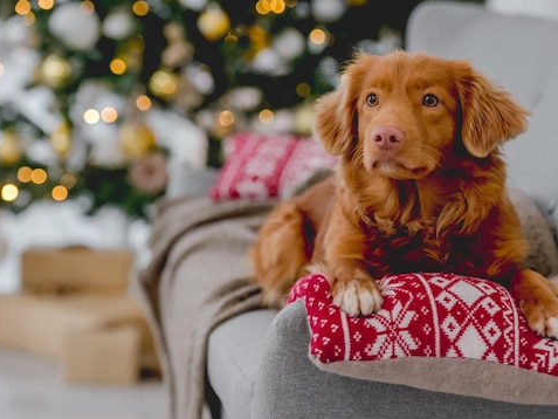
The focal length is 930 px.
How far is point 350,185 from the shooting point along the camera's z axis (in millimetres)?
1665

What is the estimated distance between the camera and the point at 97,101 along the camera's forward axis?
4.02 m

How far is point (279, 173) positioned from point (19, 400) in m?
1.15

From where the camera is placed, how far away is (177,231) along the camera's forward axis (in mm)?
2807

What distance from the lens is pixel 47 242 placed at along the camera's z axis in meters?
5.09

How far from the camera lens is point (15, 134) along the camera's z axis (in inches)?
156

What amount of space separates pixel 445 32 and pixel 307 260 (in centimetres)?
131

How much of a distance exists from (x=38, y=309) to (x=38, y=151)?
71.0 inches

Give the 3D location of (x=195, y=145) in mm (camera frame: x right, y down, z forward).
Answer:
(-372, -285, 4172)

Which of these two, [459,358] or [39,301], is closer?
[459,358]

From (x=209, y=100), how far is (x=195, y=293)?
1933mm

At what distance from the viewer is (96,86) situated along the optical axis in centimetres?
392

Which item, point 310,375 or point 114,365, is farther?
point 114,365

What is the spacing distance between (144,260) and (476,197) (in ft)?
12.5

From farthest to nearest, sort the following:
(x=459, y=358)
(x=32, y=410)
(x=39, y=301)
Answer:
(x=39, y=301) > (x=32, y=410) > (x=459, y=358)

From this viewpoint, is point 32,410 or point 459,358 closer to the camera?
point 459,358

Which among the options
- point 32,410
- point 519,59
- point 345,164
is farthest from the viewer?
point 32,410

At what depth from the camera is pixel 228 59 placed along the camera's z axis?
399cm

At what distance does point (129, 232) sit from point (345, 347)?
327 cm

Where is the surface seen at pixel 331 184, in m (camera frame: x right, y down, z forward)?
(0.12, -0.06, 2.17)

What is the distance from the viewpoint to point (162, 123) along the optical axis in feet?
15.6

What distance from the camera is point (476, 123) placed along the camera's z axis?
5.12 ft

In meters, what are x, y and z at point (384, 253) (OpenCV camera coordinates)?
(0.18, 0.08, 1.62)
